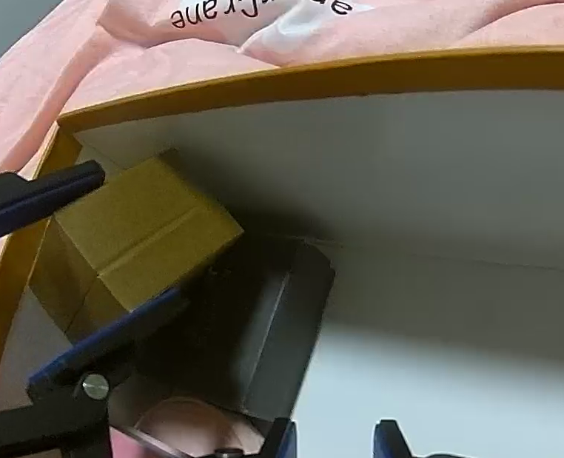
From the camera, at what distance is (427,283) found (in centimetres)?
21.8

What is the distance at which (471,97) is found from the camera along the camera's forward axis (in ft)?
0.40

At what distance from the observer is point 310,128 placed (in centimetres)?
16.2

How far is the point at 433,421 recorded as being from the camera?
191 millimetres

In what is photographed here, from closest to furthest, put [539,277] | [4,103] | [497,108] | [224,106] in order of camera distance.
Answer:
[497,108]
[224,106]
[539,277]
[4,103]

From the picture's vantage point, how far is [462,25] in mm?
293

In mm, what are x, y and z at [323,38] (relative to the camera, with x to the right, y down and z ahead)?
(24, -123, 340)

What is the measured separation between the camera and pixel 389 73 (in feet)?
0.41

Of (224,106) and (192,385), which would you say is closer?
(224,106)

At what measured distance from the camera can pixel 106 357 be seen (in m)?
0.15

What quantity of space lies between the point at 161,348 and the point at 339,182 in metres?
0.11

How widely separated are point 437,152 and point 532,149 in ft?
0.09

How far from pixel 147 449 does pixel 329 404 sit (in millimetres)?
76

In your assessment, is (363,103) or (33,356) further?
(33,356)

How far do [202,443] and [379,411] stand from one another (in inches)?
2.77

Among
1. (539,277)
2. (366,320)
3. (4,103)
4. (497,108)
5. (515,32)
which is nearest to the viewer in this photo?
(497,108)

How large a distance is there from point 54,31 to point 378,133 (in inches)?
21.52

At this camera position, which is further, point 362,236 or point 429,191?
point 362,236

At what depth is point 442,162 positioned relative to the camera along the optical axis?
154 millimetres

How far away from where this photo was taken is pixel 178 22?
0.42 metres

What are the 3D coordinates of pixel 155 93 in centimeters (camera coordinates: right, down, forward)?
(-4.2, -4.5, 17.6)

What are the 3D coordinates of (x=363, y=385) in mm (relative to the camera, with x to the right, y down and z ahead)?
(32, 62, 213)

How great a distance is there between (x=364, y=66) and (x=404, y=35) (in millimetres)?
205
